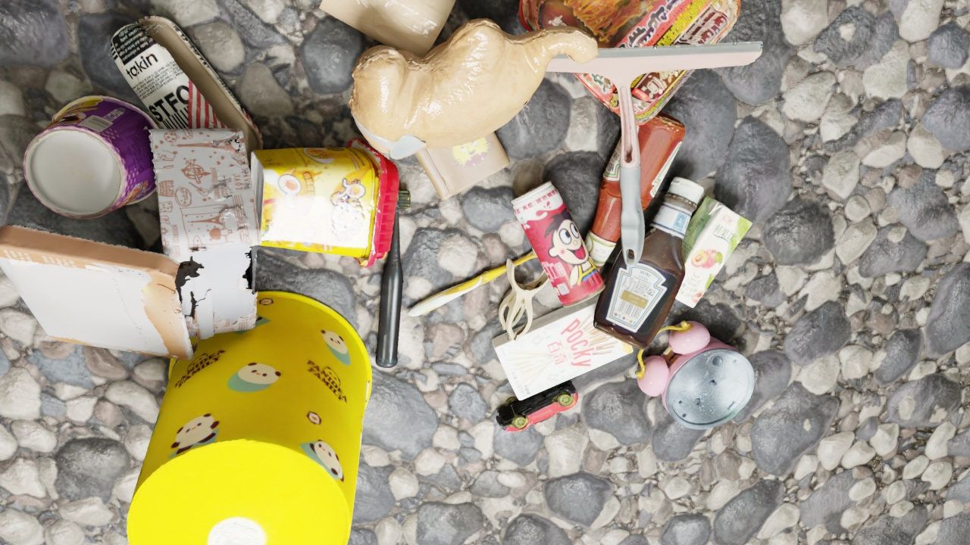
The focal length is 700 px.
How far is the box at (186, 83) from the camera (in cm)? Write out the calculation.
Opposite edges: (150, 16), (251, 151)
Actual size ≈ 16.3 cm
Size in pixels = √((251 − 150)² + (151 − 16)²) = 169 px
Depth = focal length × actual size / size in pixels = 700 × 16.3 / 169 = 67.5 cm
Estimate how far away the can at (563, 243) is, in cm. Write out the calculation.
Opposite edges: (529, 191), (586, 299)
Actual size ≈ 13.5 cm
Size in pixels = √((586 − 529)² + (299 − 191)²) = 122 px
Depth = focal length × actual size / size in pixels = 700 × 13.5 / 122 = 77.5 cm
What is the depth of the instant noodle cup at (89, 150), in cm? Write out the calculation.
Opposite edges: (23, 157), (152, 157)
Actual size ≈ 12.1 cm
Size in pixels = 152 − 23 = 129 px
Depth = focal length × actual size / size in pixels = 700 × 12.1 / 129 = 65.7 cm
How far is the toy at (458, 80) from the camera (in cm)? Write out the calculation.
Opposite edges: (351, 113), (598, 47)
Actual size ≈ 23.5 cm
Size in pixels = √((598 − 351)² + (113 − 47)²) = 256 px
Depth = focal length × actual size / size in pixels = 700 × 23.5 / 256 = 64.3 cm
